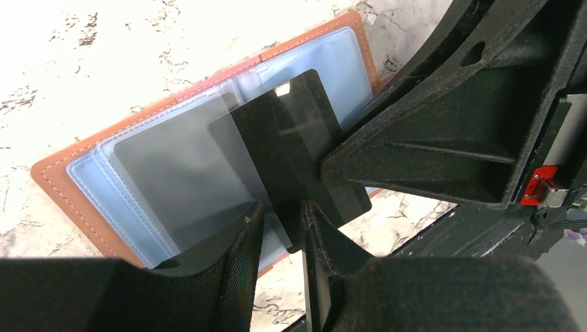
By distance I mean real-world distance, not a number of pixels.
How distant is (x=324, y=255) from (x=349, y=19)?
129 mm

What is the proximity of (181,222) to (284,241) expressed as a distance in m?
0.056

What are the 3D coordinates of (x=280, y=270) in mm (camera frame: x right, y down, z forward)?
(-9, 59, 176)

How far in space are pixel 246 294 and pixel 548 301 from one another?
3.26 inches

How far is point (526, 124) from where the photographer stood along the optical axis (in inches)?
4.18

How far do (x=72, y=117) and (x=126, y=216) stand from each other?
44 millimetres

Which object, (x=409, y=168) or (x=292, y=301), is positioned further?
(x=292, y=301)

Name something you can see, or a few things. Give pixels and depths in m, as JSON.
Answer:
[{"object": "greyish card", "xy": [174, 172], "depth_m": 0.129}, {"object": "card holder", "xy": [62, 180], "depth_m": 0.116}]

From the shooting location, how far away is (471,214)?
9.69 inches

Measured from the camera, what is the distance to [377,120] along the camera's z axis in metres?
0.128

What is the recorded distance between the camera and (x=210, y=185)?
0.137 m

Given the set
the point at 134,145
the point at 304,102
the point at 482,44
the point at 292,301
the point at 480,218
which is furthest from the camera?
the point at 480,218

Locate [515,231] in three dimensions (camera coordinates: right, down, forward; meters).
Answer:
(0.205, 0.058, 0.278)

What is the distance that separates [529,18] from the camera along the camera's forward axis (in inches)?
3.48

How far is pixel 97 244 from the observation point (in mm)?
127

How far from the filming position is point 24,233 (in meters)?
0.117

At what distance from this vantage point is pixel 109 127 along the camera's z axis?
4.74 inches

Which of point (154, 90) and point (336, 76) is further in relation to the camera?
point (336, 76)
